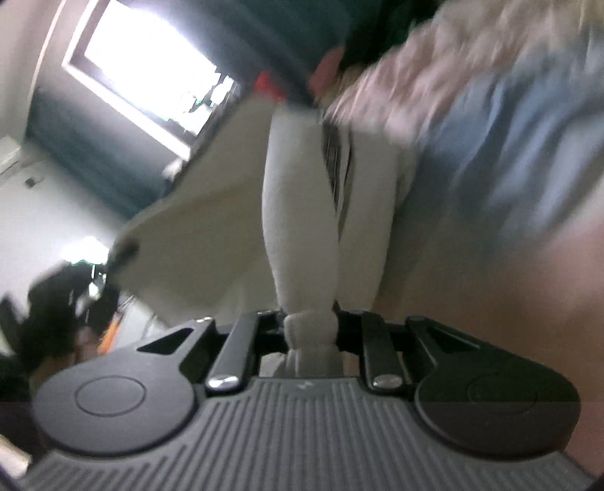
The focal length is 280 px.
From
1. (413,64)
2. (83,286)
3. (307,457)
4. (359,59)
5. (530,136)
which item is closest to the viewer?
(307,457)

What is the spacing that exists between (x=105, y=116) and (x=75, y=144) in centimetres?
38.8

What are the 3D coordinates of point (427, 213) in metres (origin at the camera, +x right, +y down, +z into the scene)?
(0.104, -0.021, 0.225)

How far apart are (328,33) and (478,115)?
1.325 meters

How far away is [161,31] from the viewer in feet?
3.930

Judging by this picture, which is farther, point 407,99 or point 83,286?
point 407,99

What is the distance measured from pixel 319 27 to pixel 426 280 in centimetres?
148.2

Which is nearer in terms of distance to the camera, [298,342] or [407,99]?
[298,342]

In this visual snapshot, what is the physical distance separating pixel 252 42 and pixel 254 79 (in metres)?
0.217

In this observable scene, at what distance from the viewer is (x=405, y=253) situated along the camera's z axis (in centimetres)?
22.2

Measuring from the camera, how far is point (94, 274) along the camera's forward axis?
0.243 meters

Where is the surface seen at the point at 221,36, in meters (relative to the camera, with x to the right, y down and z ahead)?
(-0.459, -1.084, 1.182)

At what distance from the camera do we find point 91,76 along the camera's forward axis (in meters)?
1.319

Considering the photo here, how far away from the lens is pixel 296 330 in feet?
0.279

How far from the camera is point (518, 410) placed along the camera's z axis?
3.9 cm

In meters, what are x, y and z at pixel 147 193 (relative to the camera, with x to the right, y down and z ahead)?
(-1.181, -0.332, 1.837)

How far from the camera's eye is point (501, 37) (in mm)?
246

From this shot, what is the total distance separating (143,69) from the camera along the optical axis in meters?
1.385

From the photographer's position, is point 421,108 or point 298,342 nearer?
point 298,342

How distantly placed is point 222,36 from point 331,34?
0.585m

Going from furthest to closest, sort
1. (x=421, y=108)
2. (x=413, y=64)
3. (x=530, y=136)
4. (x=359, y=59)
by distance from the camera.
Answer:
(x=359, y=59), (x=413, y=64), (x=421, y=108), (x=530, y=136)

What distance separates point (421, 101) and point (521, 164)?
21.3 centimetres

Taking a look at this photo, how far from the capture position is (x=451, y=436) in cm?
3.9
